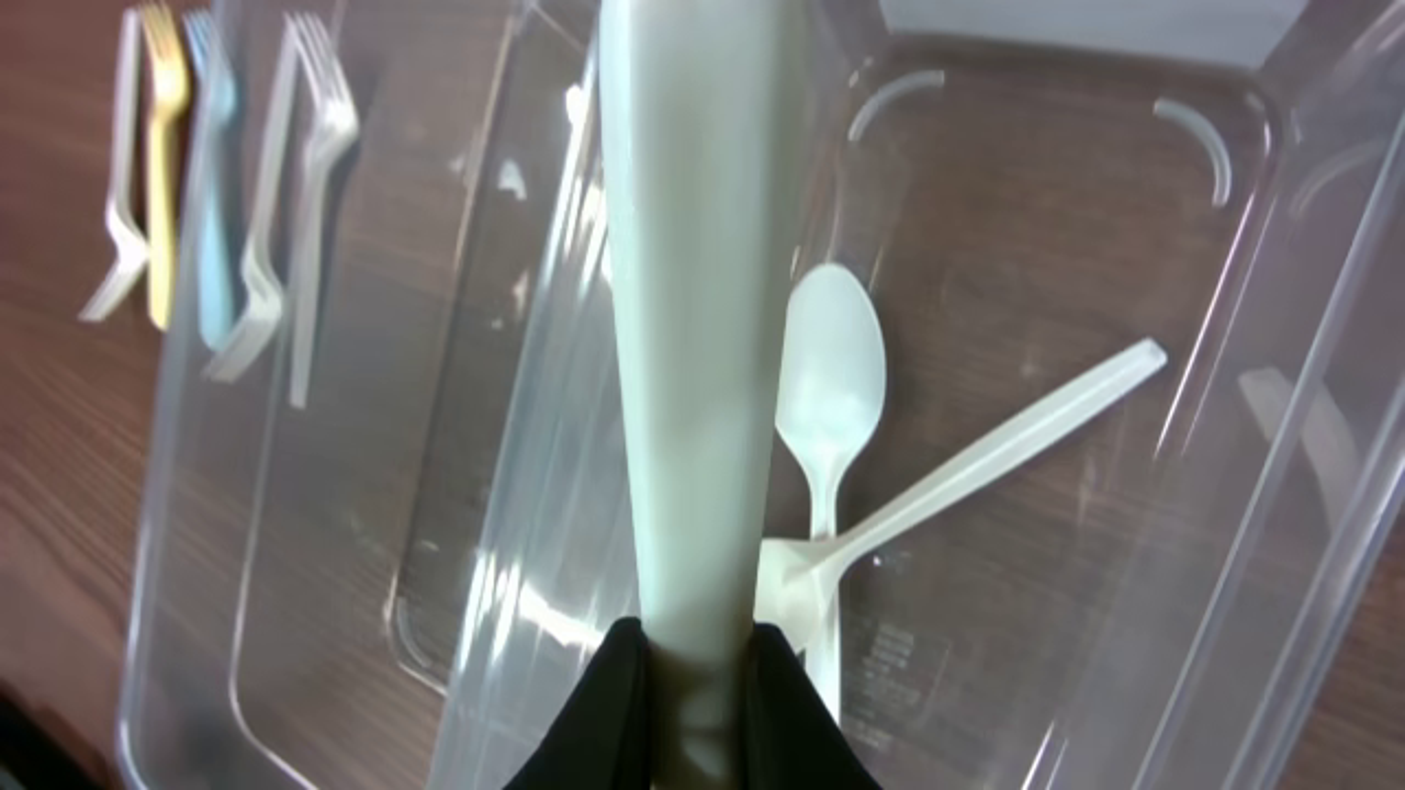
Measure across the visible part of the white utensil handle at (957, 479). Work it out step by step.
Physical size ≈ 11.1 cm
Edges: (822, 567), (1160, 348)
Size in pixels = √((1160 - 822)² + (567 - 348)²) = 403 px
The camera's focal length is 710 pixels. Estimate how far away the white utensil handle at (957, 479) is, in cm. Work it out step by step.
Distance = focal length · physical size / size in pixels = 710 · 11.1 / 403 = 19.6 cm
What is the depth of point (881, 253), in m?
0.21
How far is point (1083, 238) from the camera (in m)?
0.19
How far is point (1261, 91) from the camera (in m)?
0.18
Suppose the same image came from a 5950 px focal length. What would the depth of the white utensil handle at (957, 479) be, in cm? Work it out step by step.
Distance = focal length · physical size / size in pixels = 5950 · 11.1 / 403 = 163.9 cm
